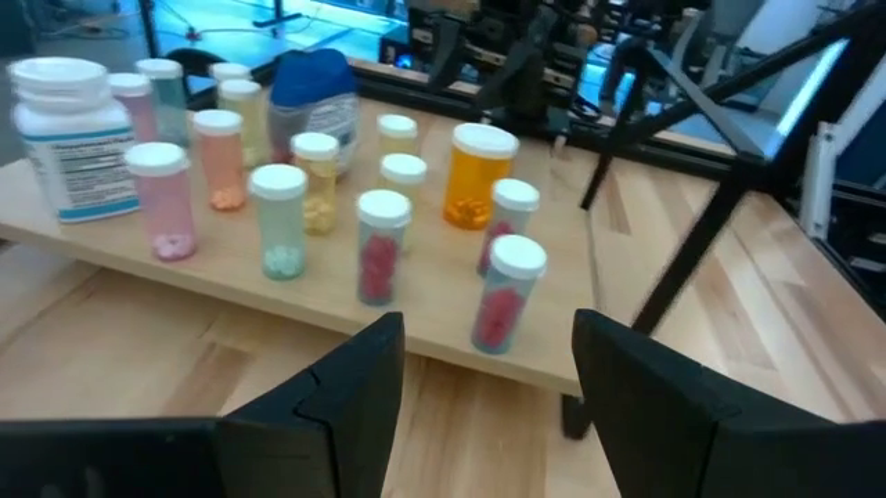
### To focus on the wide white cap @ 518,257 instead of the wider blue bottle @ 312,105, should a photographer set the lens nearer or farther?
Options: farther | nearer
nearer

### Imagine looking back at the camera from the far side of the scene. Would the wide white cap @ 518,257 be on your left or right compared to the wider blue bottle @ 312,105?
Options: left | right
left

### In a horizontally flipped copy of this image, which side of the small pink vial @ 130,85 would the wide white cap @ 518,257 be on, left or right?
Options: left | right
left

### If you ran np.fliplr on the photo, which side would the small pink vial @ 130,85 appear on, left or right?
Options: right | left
right

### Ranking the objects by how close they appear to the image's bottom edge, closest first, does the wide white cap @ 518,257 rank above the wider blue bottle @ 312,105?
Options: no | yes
yes

